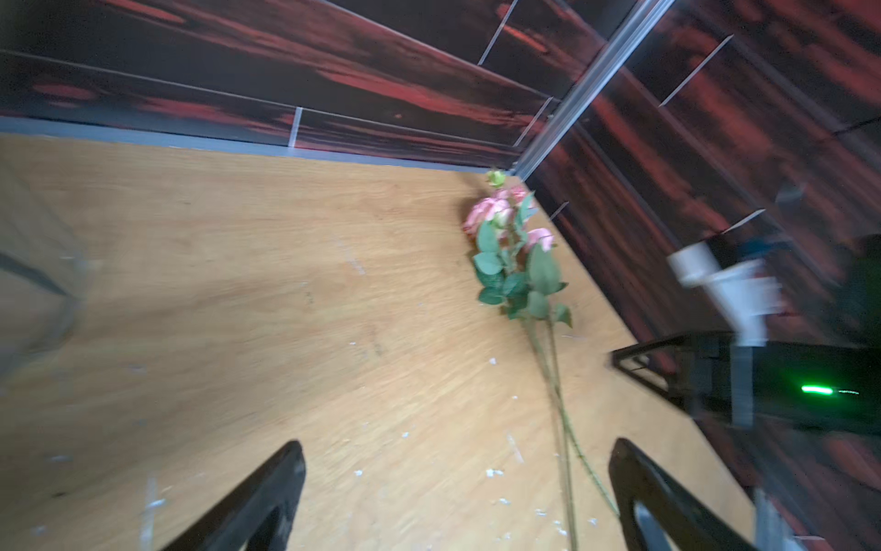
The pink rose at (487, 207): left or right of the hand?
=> right
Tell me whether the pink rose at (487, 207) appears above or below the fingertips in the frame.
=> above
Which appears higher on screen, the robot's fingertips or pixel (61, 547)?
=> the robot's fingertips
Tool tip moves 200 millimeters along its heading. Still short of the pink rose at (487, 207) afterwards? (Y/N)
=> Y
